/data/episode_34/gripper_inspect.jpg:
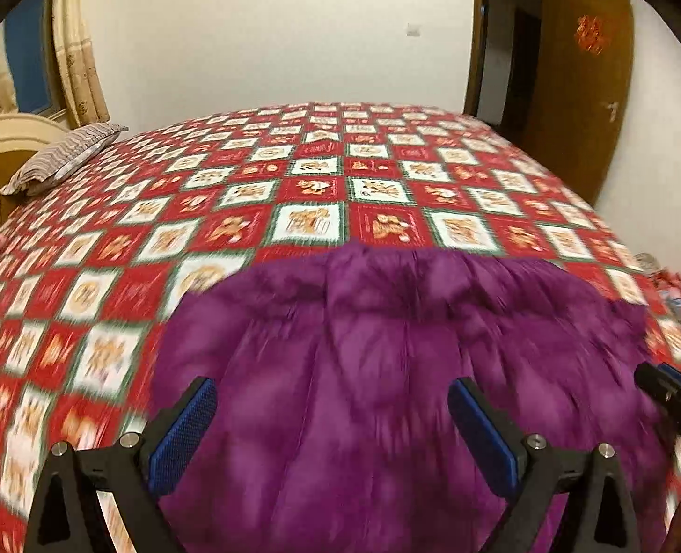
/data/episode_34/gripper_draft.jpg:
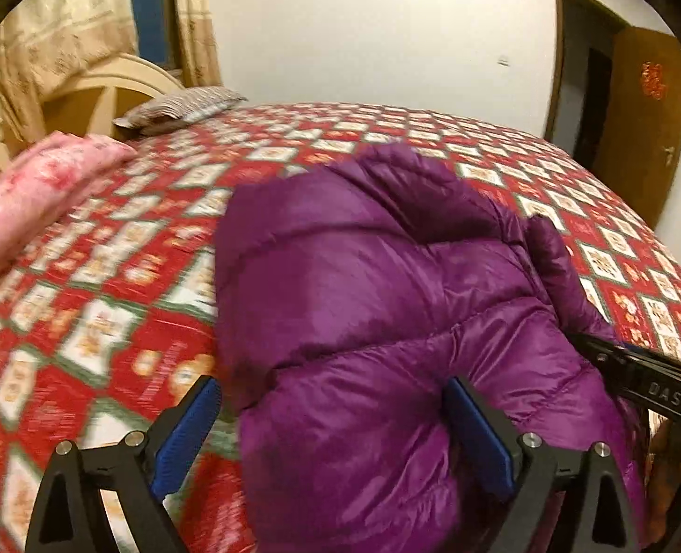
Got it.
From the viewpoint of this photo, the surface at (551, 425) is 7.4 cm away.
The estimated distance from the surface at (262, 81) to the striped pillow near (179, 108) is 119.5 cm.
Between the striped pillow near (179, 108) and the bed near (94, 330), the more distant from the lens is the striped pillow.
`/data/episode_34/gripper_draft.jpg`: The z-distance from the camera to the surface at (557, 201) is 40.4 cm.
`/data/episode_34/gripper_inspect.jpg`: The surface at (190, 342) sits 17.7 cm from the camera.
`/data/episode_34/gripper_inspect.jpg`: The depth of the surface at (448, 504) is 11.8 cm.
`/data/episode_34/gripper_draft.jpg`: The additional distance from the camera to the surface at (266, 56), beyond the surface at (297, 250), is 150.7 cm.
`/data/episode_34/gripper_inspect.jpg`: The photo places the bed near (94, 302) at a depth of 25.1 cm.
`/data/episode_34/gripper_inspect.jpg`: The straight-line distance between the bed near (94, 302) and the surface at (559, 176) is 265.0 cm.
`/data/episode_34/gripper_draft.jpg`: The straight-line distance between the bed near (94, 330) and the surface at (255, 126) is 75.7 cm.
